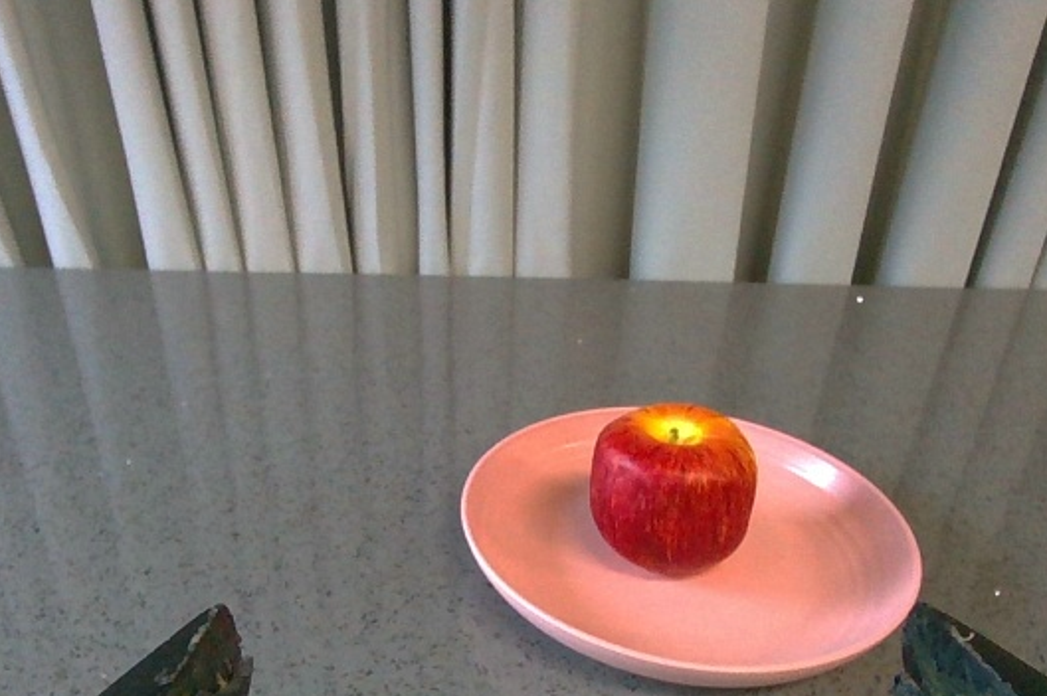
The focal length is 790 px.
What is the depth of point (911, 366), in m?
0.564
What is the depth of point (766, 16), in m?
0.615
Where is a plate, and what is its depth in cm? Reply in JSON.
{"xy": [824, 578], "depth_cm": 33.5}
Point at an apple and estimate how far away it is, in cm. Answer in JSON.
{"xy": [673, 477], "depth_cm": 30.3}
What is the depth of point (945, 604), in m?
0.336
